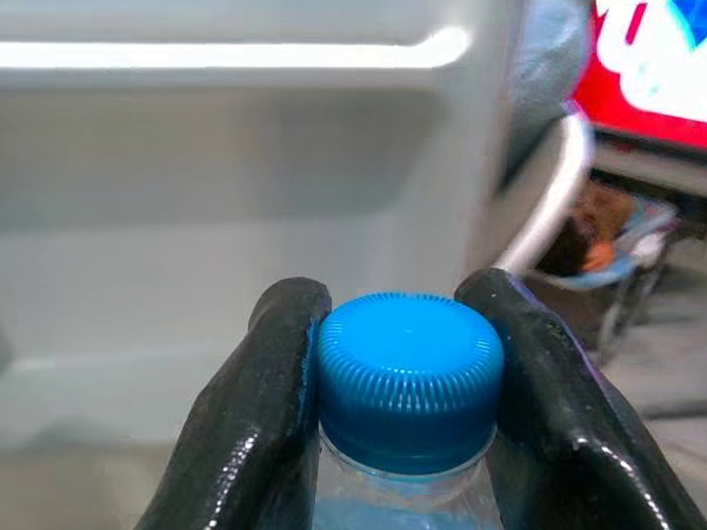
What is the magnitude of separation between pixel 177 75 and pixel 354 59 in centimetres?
6.9

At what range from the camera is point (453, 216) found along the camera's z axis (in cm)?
22.9

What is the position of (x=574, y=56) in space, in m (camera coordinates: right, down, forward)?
(0.180, -0.170, 0.385)

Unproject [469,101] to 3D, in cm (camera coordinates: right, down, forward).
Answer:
(4.7, -6.6, 19.1)

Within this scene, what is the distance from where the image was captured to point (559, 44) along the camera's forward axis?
389mm

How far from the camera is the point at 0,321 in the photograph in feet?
0.883

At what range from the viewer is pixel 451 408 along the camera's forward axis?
66mm

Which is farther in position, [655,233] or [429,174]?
[655,233]

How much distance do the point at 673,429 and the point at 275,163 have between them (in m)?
1.124

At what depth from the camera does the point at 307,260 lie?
27.3 cm

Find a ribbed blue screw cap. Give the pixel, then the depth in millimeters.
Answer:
[409,381], 66 millimeters

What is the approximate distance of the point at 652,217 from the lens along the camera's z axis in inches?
47.85

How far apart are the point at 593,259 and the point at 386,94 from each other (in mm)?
1007

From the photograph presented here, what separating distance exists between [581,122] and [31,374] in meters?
0.443

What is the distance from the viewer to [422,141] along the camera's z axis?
0.219 meters

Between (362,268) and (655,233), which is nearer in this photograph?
(362,268)

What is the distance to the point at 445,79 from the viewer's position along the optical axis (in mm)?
189

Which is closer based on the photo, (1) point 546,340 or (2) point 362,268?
(1) point 546,340
